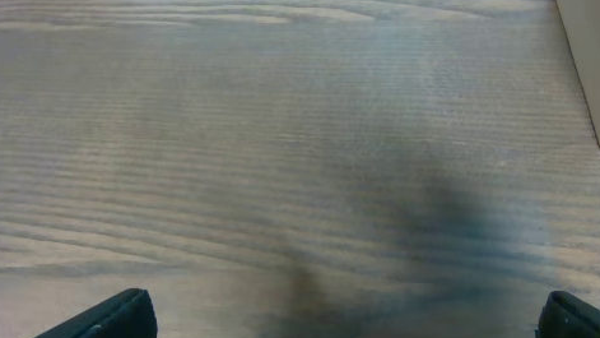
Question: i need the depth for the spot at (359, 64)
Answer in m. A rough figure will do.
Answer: I'd say 0.26 metres.

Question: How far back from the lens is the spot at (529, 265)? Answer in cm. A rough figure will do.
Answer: Roughly 17 centimetres from the viewpoint.

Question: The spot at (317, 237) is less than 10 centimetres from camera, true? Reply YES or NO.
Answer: NO

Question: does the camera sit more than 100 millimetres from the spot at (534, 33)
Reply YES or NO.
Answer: YES

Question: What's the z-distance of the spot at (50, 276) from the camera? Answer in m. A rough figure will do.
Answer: 0.23 metres from the camera.

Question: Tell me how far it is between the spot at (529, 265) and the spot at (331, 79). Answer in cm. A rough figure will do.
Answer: It's about 15 centimetres.

